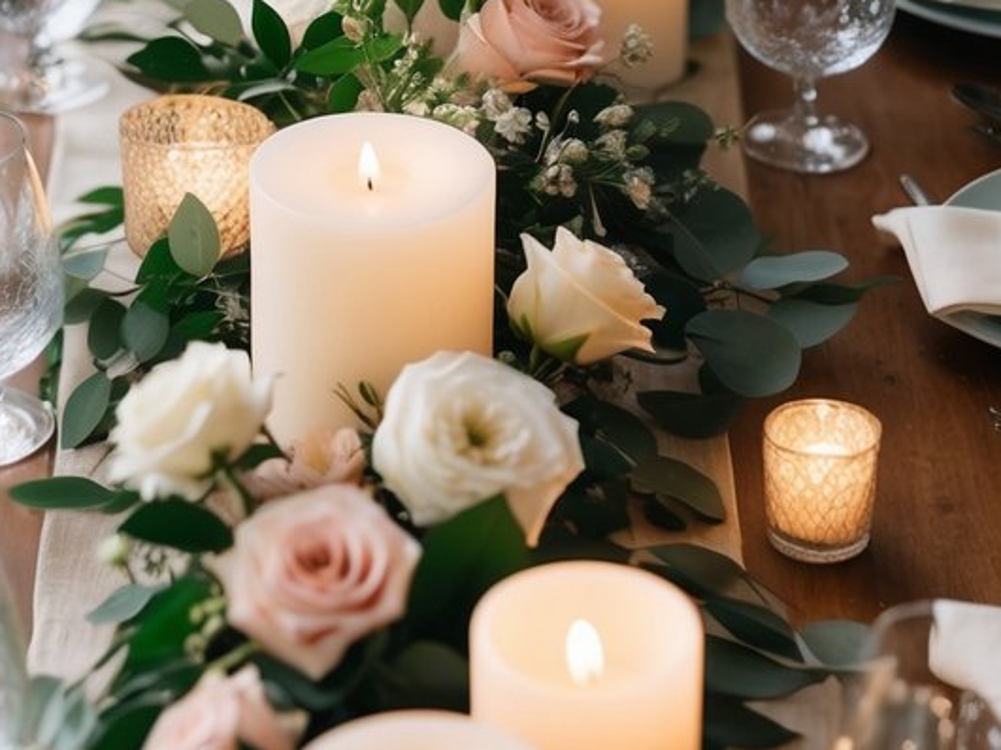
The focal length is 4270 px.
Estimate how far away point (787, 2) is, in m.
1.944
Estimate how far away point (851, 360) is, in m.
1.904
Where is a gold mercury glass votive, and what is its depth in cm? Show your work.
Pixel: (820, 477)
Edges: (817, 564), (822, 400)
Apparent size = sqrt((822 - 817)**2 + (564 - 400)**2) = 164 px
True size ~ 6.8 cm
Distance = focal length * true size / apparent size = 4270 * 6.8 / 164 = 177.0 cm
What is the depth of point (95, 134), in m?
2.065
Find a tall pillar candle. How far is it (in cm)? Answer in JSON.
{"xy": [606, 730], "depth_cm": 149.2}
